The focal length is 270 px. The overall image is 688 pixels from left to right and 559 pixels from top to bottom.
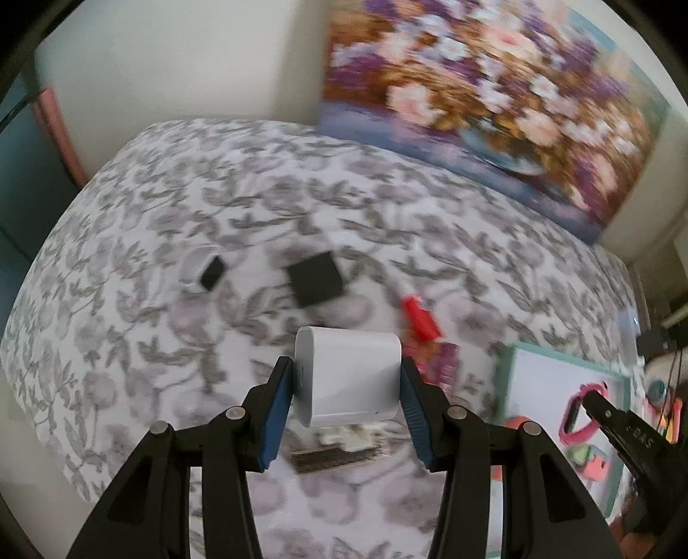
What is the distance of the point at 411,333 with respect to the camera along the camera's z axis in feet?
0.804

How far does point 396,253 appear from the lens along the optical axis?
0.976ft

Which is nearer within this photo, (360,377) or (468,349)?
(360,377)

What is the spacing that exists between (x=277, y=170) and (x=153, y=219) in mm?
201

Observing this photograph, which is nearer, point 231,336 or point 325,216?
point 231,336

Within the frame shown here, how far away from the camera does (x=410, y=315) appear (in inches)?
9.85

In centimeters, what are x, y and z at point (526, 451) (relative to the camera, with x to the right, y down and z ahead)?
(5.0, 4.2, 4.9)

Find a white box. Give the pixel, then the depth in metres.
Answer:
[351, 376], 0.100 metres

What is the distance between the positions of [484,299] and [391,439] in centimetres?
18.8

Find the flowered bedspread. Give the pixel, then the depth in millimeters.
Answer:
(215, 224), 301 millimeters

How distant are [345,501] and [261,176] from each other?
0.411 m

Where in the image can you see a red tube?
(420, 317)

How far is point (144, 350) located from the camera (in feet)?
0.729

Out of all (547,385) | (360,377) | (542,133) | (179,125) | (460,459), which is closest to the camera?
(460,459)

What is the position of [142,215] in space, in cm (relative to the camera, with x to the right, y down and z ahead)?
(-30.7, -12.3, 30.5)

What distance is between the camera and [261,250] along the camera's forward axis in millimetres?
284

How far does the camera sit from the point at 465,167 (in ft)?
1.217

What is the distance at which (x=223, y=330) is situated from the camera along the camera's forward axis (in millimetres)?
243

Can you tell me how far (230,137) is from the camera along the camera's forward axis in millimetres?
398

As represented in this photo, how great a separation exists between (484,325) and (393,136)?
32.3cm

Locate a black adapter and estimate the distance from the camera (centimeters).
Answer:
(315,279), 24.6 centimeters
